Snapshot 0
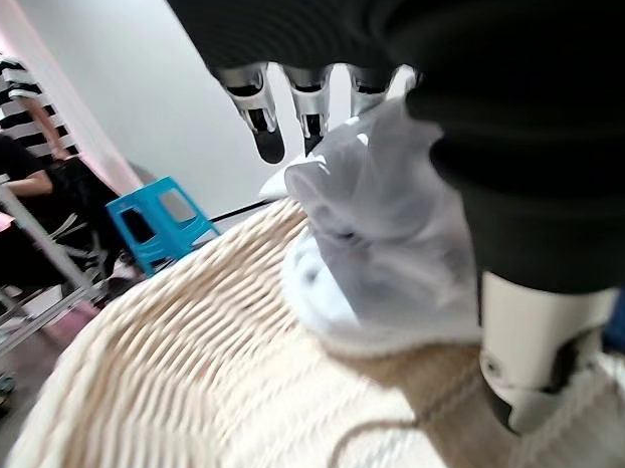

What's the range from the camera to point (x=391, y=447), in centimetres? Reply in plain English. 11.1 cm.
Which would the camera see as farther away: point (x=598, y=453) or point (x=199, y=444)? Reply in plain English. It would be point (x=199, y=444).
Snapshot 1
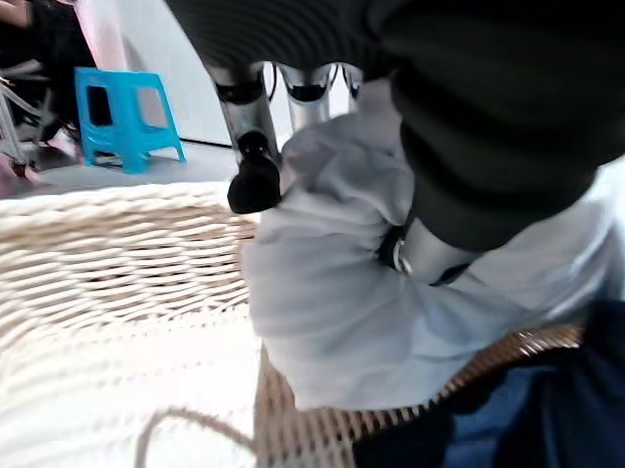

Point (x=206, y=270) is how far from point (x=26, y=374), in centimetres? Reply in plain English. Estimated: 9.6 cm.
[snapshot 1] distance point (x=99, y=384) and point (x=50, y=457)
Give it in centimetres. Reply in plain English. 3.3 cm or so.
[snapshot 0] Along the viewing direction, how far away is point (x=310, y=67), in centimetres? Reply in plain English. It's about 7.3 cm away.
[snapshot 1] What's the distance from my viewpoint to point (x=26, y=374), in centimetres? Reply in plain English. Roughly 15.4 cm.
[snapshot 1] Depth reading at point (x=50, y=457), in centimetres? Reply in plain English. The depth is 12.3 cm.
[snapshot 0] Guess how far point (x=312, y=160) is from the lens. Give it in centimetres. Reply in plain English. Close to 11.3 cm.
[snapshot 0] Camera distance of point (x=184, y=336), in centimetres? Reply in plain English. Somewhere near 17.9 cm.
